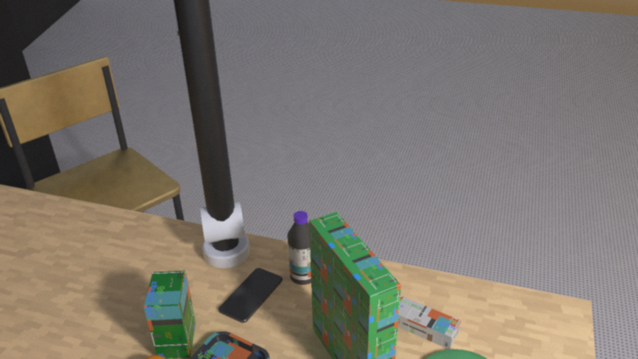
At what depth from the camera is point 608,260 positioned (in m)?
2.502

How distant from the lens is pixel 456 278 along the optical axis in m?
1.341

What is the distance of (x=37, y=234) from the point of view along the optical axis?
4.918 feet

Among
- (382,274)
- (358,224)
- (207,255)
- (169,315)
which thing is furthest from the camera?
(358,224)

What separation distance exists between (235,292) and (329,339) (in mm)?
265

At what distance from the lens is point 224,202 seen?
1307 mm

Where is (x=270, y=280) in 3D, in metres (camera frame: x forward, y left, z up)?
(1.337, 0.109, -0.225)

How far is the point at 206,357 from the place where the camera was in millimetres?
1171

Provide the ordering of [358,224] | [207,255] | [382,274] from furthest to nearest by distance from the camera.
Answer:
[358,224], [207,255], [382,274]

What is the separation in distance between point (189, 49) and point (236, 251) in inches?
19.36

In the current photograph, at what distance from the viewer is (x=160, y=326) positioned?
1120mm

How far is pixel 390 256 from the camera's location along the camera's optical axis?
100.26 inches

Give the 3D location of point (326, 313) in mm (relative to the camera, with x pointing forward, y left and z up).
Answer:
(1120, -14, -250)

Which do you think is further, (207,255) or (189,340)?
(207,255)

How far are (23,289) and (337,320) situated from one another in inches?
29.28

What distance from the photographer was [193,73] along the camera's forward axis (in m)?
1.133

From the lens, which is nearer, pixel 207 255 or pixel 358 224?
pixel 207 255

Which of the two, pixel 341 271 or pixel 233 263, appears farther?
pixel 233 263

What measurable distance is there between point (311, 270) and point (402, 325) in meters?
0.238

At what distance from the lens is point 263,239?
146.6cm

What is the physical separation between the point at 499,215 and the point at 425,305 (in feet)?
5.457

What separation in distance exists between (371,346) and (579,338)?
1.597 feet

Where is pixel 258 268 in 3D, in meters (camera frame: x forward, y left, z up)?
(1.368, 0.138, -0.204)
